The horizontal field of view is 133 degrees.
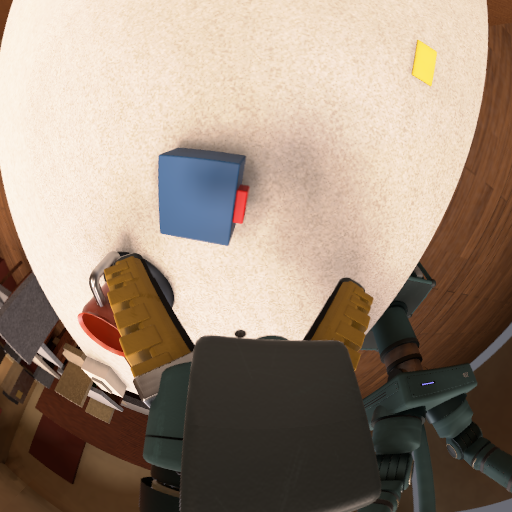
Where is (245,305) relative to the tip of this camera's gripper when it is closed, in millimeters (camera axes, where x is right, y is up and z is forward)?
(-11, -74, 271)

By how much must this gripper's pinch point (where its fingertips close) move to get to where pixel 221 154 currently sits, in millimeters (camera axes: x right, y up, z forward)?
(-31, 134, 104)

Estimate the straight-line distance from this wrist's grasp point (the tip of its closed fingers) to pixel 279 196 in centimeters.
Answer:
18.0

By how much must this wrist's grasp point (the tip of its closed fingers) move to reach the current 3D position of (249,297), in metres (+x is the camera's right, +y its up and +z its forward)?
(-0.003, -0.056, 0.258)

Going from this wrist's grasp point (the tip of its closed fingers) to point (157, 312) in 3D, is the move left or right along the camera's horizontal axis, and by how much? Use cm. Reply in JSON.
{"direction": "left", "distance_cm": 3.2}

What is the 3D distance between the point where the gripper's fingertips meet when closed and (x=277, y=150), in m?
0.187

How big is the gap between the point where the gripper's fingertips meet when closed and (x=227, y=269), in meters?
0.228

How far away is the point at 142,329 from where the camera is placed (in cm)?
7.4

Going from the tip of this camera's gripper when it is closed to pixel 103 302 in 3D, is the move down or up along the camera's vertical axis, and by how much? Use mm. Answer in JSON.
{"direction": "down", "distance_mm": 52}

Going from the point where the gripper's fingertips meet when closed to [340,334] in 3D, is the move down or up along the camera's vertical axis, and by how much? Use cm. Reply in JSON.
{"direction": "down", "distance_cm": 1.8}

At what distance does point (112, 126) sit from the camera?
0.739 ft

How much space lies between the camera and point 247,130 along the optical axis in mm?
231

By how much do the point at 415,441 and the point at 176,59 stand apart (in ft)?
2.798

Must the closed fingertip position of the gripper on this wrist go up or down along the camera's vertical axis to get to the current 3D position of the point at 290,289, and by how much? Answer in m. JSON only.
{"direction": "down", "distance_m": 0.039}

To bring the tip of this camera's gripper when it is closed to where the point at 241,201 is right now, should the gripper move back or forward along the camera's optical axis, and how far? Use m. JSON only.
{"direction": "forward", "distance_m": 0.104}

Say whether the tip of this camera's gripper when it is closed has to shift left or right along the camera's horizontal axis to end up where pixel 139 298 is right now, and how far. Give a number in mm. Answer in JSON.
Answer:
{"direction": "left", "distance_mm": 43}

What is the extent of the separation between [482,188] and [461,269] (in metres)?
0.674

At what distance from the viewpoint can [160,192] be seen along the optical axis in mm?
226

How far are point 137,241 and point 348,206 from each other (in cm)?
33.4

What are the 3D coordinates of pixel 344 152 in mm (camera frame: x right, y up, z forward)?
(108, 127, 235)
